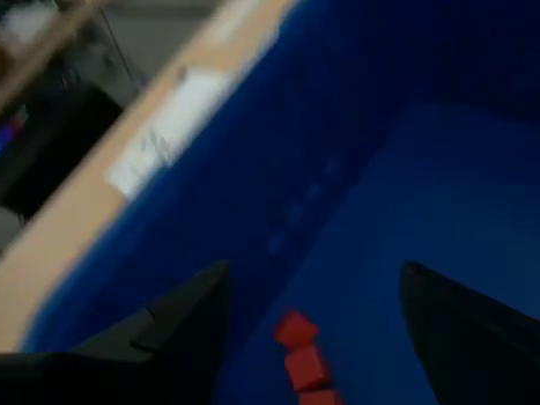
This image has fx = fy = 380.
[INFO] the red block near column 309, row 376 observed depth: 12.4 in.
[INFO] width of the red block near column 309, row 376 in scene: 1.2 in.
